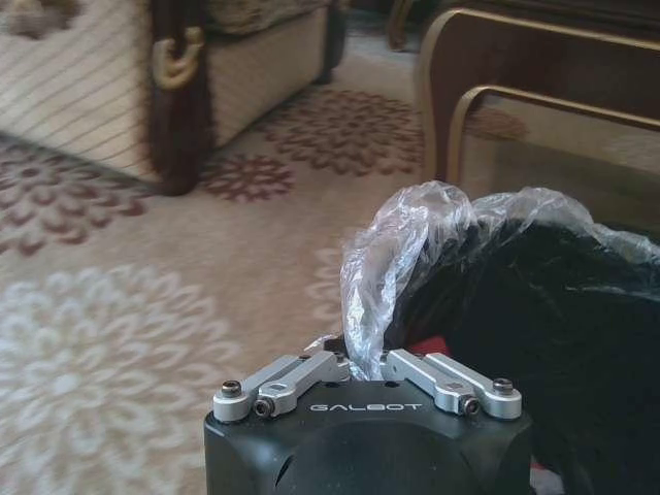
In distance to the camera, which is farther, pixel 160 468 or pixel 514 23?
pixel 514 23

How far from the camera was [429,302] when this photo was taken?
0.22 meters

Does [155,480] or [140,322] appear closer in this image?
[155,480]

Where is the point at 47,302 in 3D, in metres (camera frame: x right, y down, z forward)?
(-0.441, 0.078, 0.628)

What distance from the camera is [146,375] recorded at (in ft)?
1.82

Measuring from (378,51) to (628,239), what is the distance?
1881mm

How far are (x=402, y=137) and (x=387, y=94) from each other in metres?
0.35

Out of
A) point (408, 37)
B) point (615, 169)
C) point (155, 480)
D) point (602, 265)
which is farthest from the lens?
point (408, 37)

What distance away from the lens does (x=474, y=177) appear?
3.470 ft

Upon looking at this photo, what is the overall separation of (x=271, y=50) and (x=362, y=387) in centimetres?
105.8

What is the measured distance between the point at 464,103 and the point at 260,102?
1.939ft

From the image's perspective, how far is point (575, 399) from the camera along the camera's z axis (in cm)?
25.7

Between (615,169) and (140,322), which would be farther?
(615,169)

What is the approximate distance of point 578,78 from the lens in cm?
58.2

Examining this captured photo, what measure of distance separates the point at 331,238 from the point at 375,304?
0.64 m

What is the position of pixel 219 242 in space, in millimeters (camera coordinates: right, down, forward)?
(-214, -19, 775)

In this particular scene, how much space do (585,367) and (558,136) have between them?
130.7cm

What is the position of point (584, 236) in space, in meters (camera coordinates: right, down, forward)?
(0.151, -0.010, 0.240)

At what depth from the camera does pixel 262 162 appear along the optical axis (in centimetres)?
101.4

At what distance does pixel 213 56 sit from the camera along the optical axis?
0.82 meters

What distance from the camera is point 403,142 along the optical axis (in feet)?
3.86

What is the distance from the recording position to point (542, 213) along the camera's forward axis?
24.4cm

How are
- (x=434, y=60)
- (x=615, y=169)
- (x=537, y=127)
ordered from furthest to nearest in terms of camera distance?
(x=537, y=127), (x=615, y=169), (x=434, y=60)
